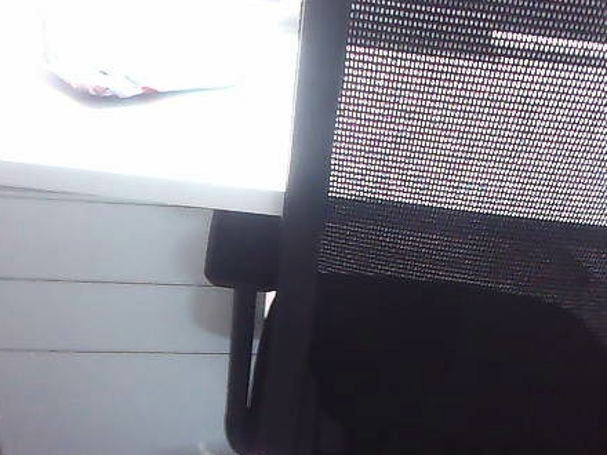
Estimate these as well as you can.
Q: How far away from the viewer does point (449,76) sit?
A: Around 41.3 centimetres.
Q: Point (432,197) — depth?
A: I'd estimate 46.7 centimetres.
Q: how far past point (97,87) is point (197,331), depth-wise
A: 23.3 centimetres more distance.
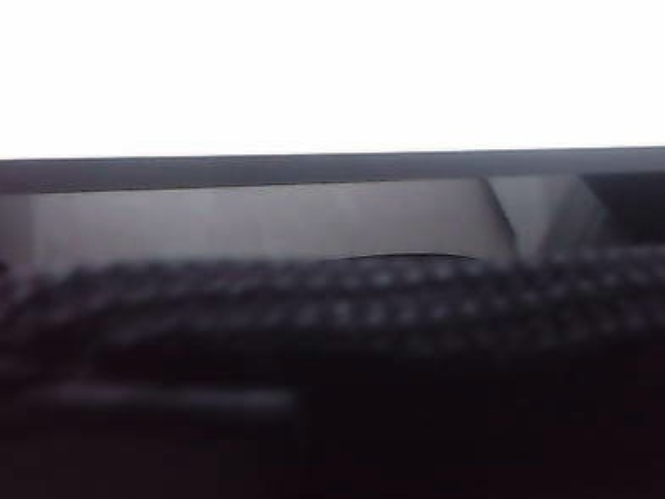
Q: How far away from the viewer does point (562,9) sit?
A: Around 62.0 centimetres.
Q: Point (312,121) — depth?
A: I'd estimate 47.2 centimetres.
Q: how far past point (26,189) is point (126,38), depth-wise
A: 7.7 centimetres more distance.
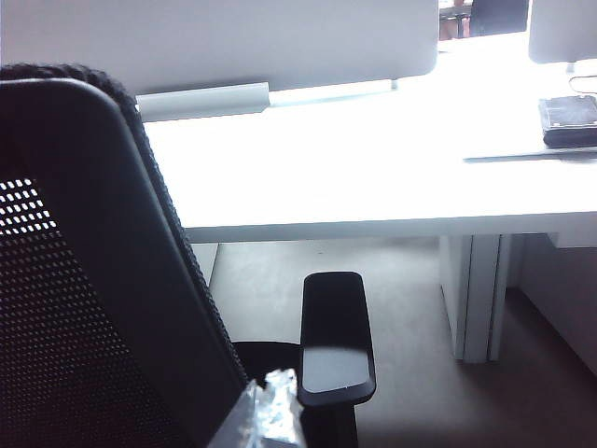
Q: How far away from the viewer does point (426,111) sit?
A: Around 87.8 centimetres.
Q: Point (386,208) — depth?
A: I'd estimate 52.7 centimetres.
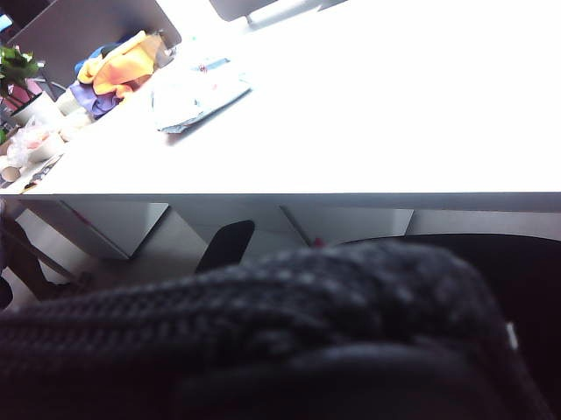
Q: How far away from the viewer does point (178,140) sit?
A: Around 84.5 centimetres.
Q: Point (372,71) — depth?
A: I'd estimate 61.7 centimetres.
